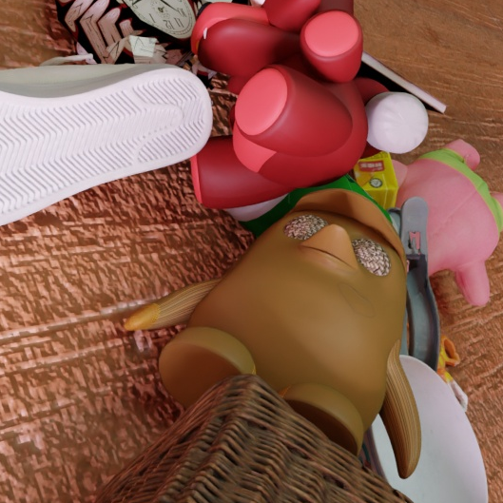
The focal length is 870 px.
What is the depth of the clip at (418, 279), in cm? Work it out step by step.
Edge pixels: (409, 199), (423, 362)
Real size ≈ 13.8 cm
Size in the image = sqrt((423 - 409)^2 + (362 - 199)^2) = 164 px
Distance = focal length * real size / size in the image = 870 * 13.8 / 164 = 73.2 cm
